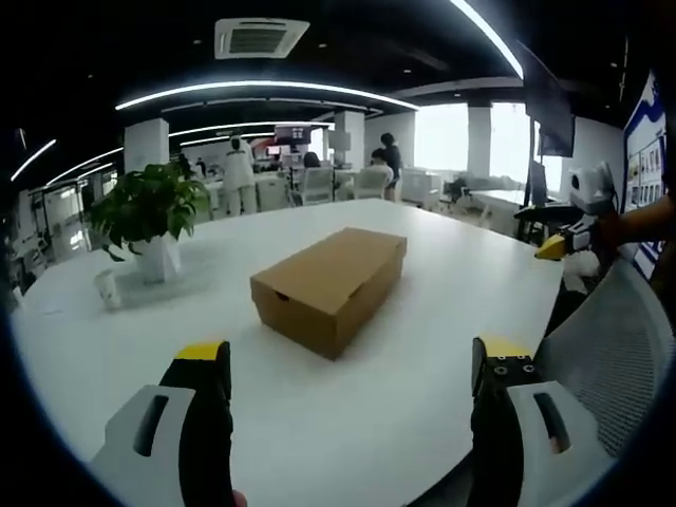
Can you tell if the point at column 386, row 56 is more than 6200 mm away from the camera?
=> no
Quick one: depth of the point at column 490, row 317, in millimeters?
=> 346 mm
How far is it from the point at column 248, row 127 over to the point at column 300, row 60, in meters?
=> 3.526 m
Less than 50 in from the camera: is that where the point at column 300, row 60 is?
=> no
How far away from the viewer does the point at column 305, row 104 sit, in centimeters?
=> 525.1 cm
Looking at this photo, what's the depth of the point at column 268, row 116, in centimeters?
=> 574.1 cm
